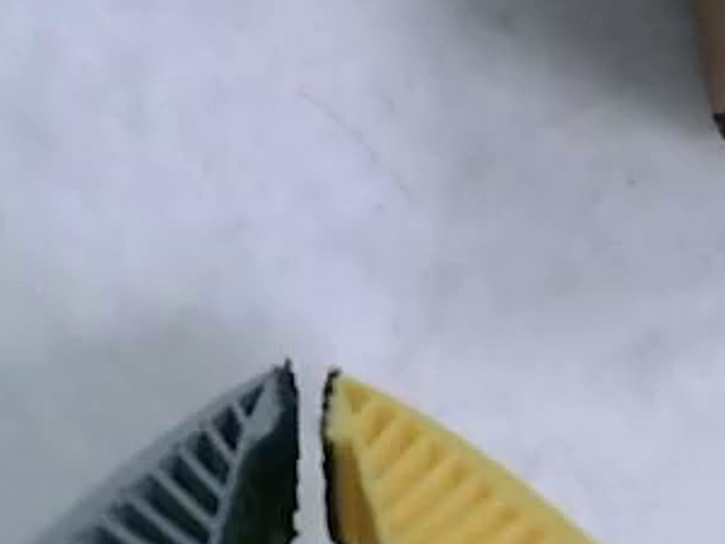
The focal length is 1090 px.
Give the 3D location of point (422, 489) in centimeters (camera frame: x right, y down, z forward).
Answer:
(0.6, 2.2, 10.9)

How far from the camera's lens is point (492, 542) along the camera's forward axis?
0.333ft

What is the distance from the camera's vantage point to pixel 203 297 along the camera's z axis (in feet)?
0.497

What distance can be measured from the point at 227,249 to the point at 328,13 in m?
0.037

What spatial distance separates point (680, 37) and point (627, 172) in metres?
0.020

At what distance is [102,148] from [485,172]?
2.14 inches

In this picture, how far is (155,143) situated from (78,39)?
19 mm

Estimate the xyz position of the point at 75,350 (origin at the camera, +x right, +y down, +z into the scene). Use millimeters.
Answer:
(-40, 11, 152)

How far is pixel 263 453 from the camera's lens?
0.370 feet

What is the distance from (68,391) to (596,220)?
7.6 centimetres

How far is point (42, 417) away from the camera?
15.2 cm

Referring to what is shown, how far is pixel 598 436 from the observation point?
5.68 inches

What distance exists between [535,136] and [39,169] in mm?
70

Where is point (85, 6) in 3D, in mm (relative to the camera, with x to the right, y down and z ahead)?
(-40, -38, 157)

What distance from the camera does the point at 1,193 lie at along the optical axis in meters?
0.156

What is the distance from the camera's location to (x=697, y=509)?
0.142m

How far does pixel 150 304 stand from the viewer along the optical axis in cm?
15.2

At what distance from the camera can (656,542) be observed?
14.2 cm
